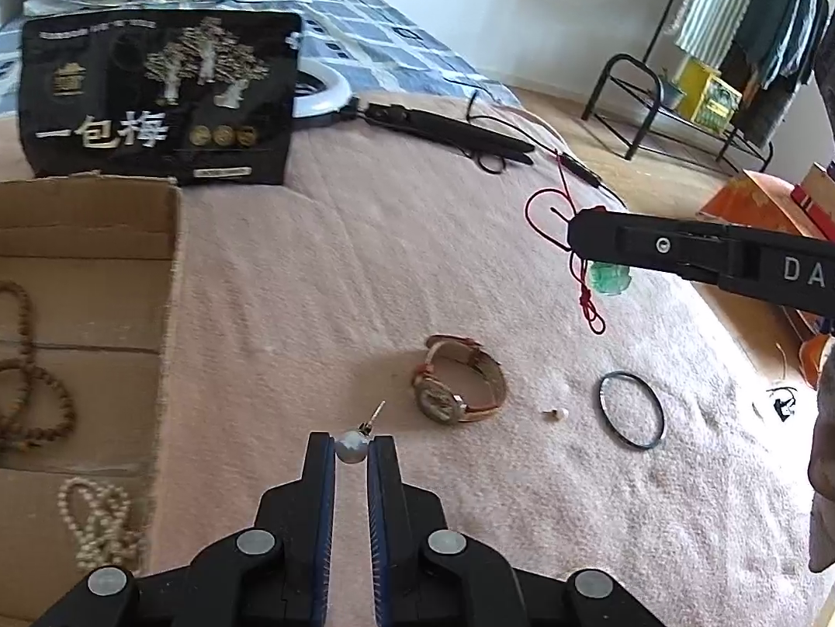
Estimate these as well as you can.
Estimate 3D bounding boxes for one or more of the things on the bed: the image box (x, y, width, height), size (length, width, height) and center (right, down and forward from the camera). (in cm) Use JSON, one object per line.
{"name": "wristwatch", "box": [412, 334, 96, 91], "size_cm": [6.0, 5.6, 1.9], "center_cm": [2.8, 4.4, 29.9]}

